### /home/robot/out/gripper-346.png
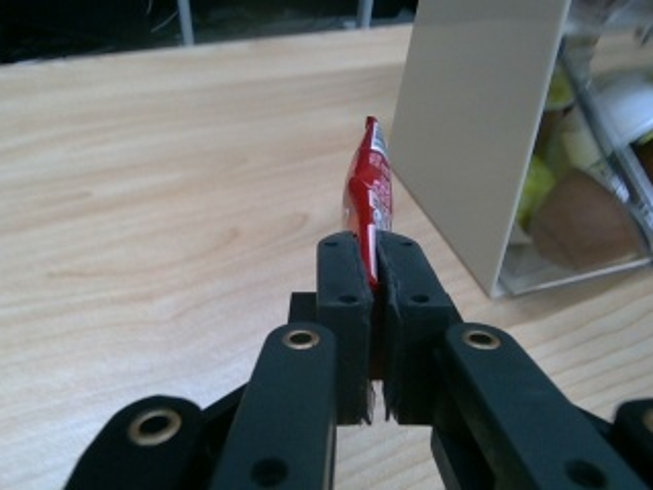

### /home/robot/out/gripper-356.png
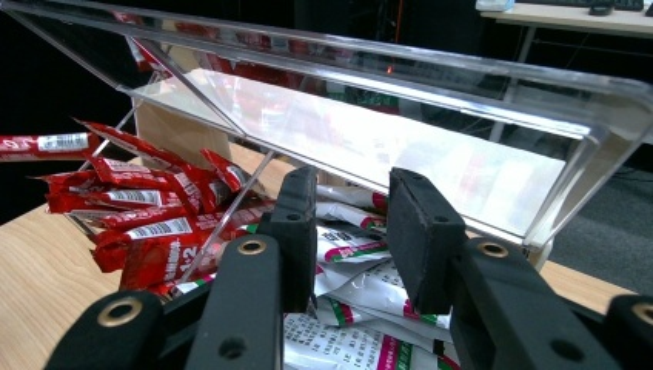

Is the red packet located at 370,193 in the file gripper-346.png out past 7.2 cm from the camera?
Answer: Yes.
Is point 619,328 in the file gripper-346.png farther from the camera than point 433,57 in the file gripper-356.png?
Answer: Yes.
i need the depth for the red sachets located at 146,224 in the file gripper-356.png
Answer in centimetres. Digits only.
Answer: 17.5
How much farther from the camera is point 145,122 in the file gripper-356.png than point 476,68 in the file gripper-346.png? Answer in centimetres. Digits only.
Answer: 4.8
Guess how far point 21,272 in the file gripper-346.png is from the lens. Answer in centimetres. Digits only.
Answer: 22.2
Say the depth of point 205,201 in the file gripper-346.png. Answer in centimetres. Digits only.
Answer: 26.8
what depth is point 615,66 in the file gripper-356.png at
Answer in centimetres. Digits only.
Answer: 142.1
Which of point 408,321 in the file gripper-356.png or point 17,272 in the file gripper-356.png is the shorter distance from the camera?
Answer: point 408,321 in the file gripper-356.png
